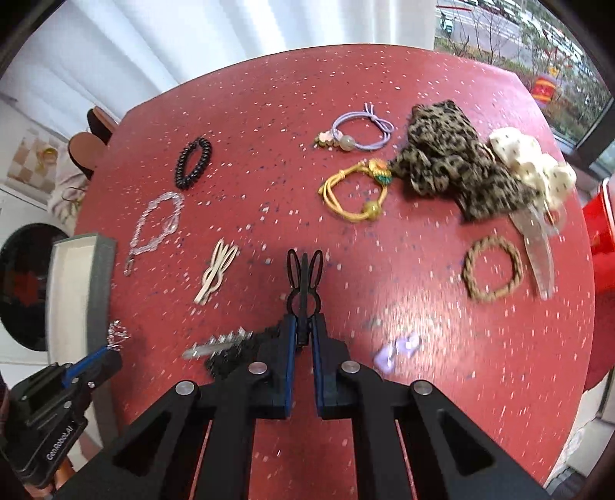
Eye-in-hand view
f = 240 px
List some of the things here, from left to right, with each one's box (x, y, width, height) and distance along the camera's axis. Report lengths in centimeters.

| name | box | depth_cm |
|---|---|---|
| clear beaded bracelet | [123, 192, 61, 84] | 21.6 |
| black beaded bracelet | [175, 137, 37, 53] | 21.0 |
| clear beaded bracelet | [314, 103, 80, 48] | 18.2 |
| yellow cord bracelet | [318, 159, 74, 63] | 16.5 |
| purple hair clip | [374, 332, 47, 43] | 14.5 |
| leopard print scrunchie | [389, 100, 149, 121] | 13.0 |

